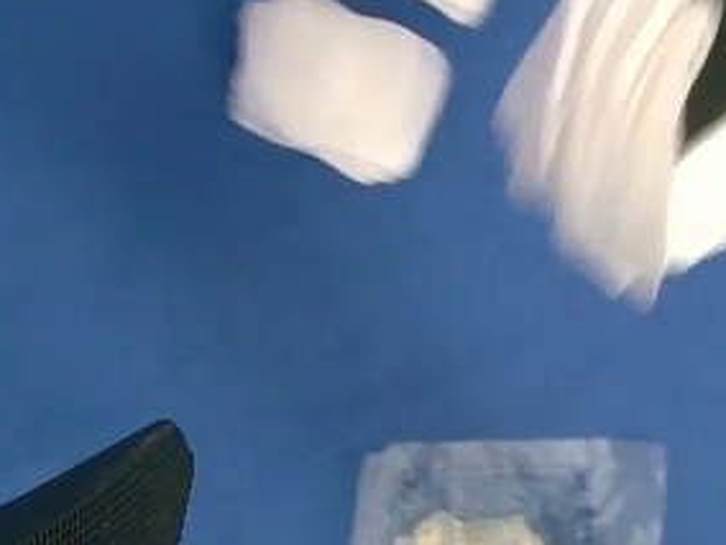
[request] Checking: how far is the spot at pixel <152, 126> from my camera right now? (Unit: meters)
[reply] Roughly 0.366 m.
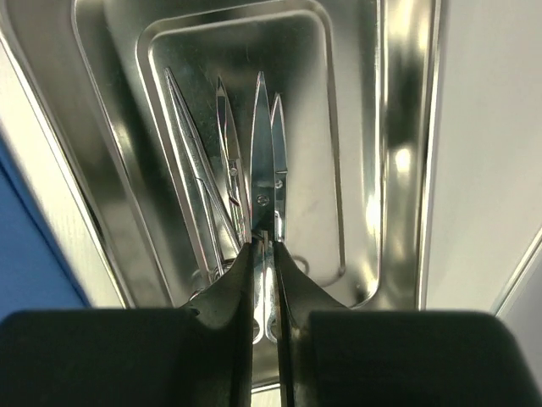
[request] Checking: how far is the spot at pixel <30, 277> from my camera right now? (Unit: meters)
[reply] Roughly 0.197 m.
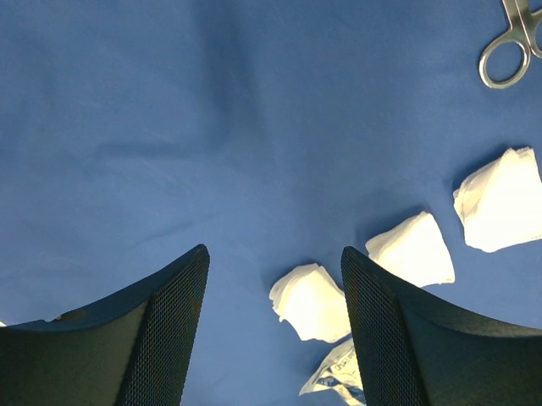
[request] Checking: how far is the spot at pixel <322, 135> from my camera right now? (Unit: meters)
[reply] Roughly 0.205 m.
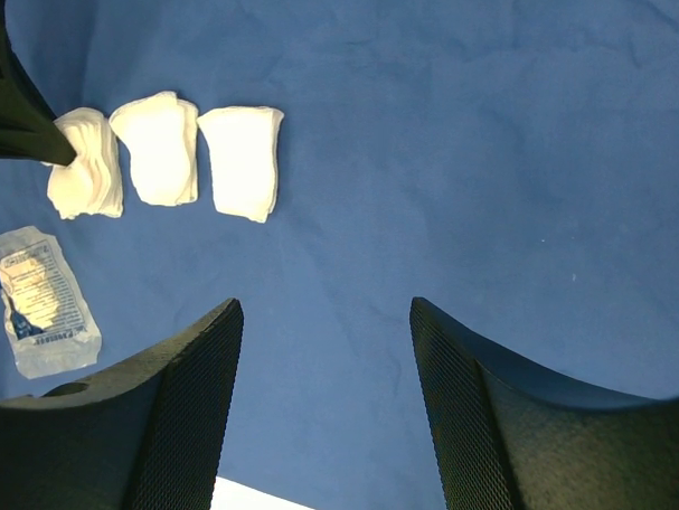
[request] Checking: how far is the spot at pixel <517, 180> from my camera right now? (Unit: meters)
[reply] Roughly 0.230 m.
